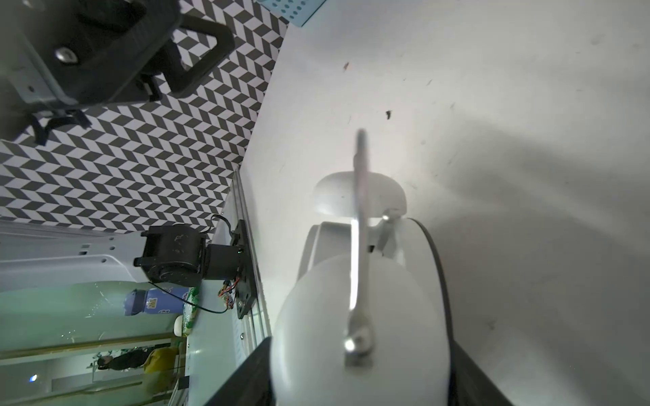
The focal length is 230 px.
Say the depth of the spot at pixel 261,366. Use millimeters. No need to be exact.
73 millimetres
How far is the spot at pixel 261,366 from the spot at pixel 242,314? Use millimeters. No need to be exact.
346 millimetres
From the viewpoint of this shot, is the spot at pixel 98,256 under 200 millimetres away?
No
I'd like to know which is nearer the camera: the spot at pixel 242,314 or the spot at pixel 507,120.
The spot at pixel 507,120
Depth check: is the spot at pixel 336,22 in front of the spot at pixel 554,131 from the camera's point of view?
No
distance camera the spot at pixel 469,284
Use millimeters. No need to be exact.
130 millimetres
Compute the norm of the vector from the spot at pixel 554,131 to the spot at pixel 469,284. Use millimeters. No need to be exact.
85 millimetres
